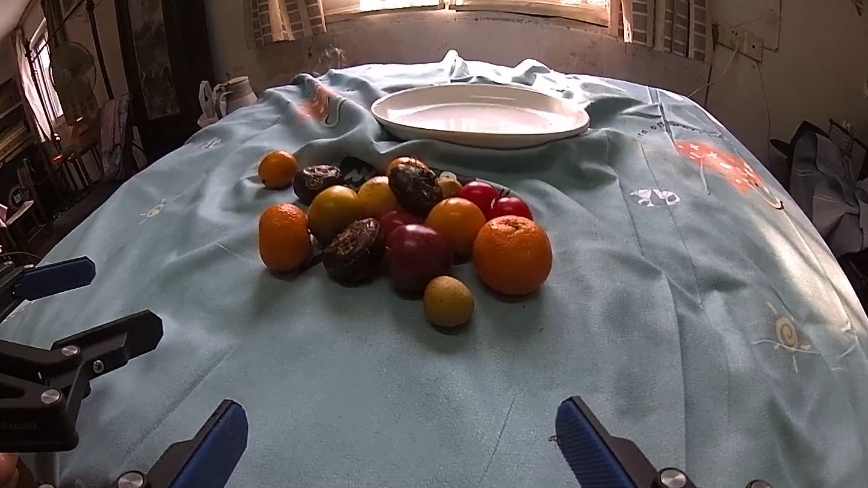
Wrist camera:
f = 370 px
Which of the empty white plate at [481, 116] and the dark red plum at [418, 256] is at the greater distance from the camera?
The empty white plate
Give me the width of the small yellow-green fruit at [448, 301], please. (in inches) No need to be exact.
~1 inch
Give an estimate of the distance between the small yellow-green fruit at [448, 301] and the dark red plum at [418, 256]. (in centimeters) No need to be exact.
~3 centimeters
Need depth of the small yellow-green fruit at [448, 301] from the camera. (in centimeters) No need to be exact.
~18 centimeters
